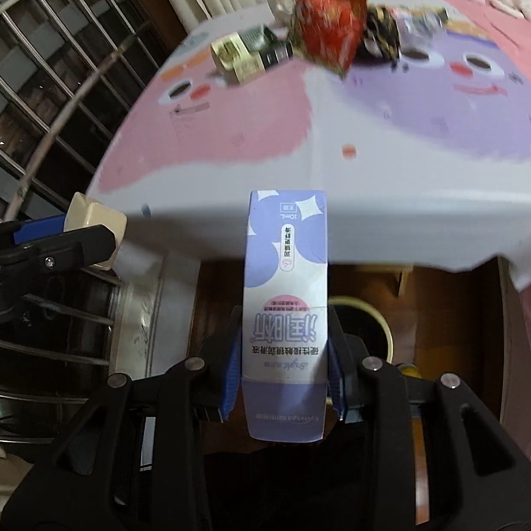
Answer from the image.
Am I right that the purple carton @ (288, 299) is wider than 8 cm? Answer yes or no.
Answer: No.
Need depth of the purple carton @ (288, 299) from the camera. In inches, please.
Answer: 3.9 in.
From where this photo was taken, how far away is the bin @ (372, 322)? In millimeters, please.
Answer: 572 mm.
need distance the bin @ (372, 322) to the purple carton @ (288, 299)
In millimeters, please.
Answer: 540 mm.
